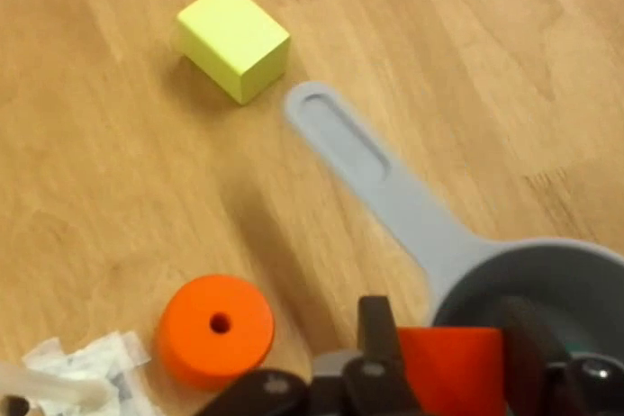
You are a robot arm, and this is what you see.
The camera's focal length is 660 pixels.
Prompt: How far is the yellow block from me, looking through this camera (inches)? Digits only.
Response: 9.8

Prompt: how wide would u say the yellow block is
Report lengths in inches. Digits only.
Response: 1.7

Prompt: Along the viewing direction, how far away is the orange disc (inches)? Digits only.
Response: 8.5

